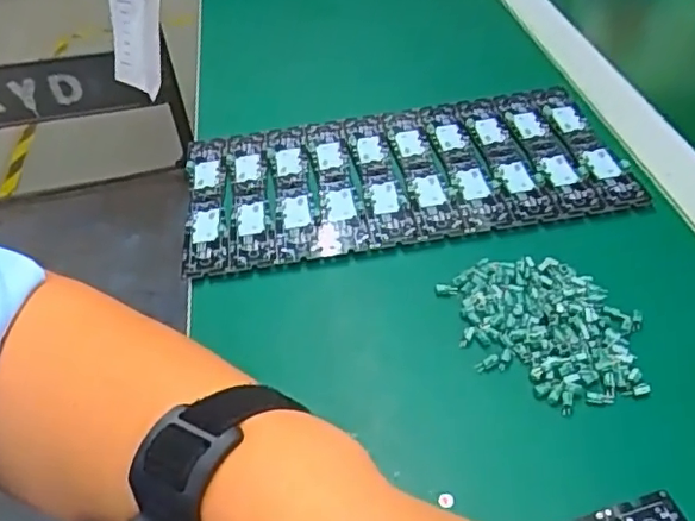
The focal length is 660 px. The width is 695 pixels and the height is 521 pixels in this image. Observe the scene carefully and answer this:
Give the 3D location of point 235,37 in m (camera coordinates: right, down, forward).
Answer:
(-0.146, -0.291, 0.864)

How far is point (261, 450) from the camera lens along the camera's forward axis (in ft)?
0.737

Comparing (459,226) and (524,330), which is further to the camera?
(459,226)

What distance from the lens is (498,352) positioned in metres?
0.336

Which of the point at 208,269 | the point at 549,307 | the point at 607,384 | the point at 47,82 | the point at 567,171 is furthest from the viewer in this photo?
the point at 47,82

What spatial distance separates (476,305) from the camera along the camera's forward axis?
1.176 ft

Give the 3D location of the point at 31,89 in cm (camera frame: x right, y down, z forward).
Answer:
(-58.7, -31.7, 123.2)

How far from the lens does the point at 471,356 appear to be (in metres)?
0.339

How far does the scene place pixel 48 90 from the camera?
48.89 inches

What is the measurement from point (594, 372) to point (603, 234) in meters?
0.115

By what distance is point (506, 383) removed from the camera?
32.6 cm

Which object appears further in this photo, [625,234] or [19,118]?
[19,118]

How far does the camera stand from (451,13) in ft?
2.609

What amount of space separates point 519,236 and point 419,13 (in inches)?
19.64

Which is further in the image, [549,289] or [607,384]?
[549,289]

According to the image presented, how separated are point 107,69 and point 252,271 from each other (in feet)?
3.223

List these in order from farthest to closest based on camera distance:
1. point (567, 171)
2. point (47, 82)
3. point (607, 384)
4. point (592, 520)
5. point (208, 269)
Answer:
point (47, 82), point (567, 171), point (208, 269), point (607, 384), point (592, 520)

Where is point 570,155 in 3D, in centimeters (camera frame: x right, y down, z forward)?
(15.2, -7.2, 45.1)

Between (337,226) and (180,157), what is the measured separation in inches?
41.50

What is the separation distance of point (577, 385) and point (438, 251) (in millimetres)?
119

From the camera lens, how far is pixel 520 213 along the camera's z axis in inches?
16.12

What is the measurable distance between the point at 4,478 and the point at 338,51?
710mm

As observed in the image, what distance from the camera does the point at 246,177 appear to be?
1.509 feet
